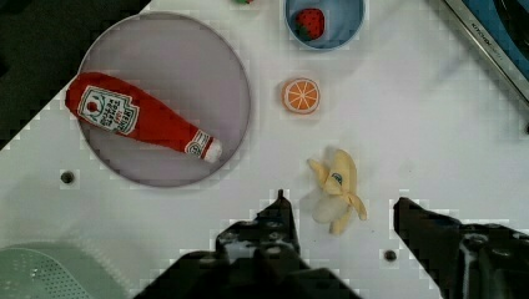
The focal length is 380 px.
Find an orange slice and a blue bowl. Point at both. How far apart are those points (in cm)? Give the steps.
Orange slice: at (301, 95), depth ≈ 55.9 cm
Blue bowl: at (325, 21), depth ≈ 56.3 cm
Difference in the image plane ≈ 11.3 cm
Depth difference = 56.3 - 55.9 = 0.4 cm
Straight-line distance = sqrt(difference in the image plane^2 + depth difference^2) = sqrt(11.3^2 + 0.4^2) = 11.3 cm
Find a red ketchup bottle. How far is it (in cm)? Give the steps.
Location: (140, 122)
Edges: (131, 138), (148, 93)
Span in the image = sqrt((148 - 131)^2 + (138 - 93)^2) = 48 px
Real span ≈ 6.3 cm
Depth = focal length * real span / span in the image = 380 * 6.3 / 48 = 49.9 cm
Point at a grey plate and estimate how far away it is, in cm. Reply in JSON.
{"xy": [187, 61], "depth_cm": 57.2}
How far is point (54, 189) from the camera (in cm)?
56.1
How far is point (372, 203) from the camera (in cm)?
55.5
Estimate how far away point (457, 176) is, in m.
0.557
